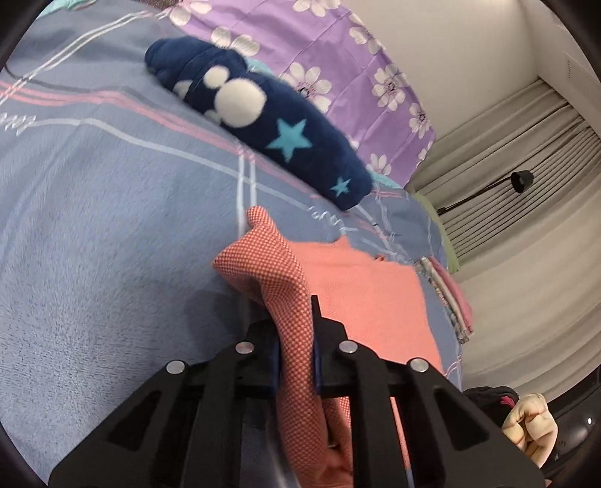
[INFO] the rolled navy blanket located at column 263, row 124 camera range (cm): 25.0
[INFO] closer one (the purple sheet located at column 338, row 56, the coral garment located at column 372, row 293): coral garment
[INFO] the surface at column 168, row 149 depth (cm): 14.9
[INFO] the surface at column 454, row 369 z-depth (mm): 420
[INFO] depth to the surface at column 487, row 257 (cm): 104.0
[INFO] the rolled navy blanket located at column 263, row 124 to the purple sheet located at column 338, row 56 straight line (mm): 772
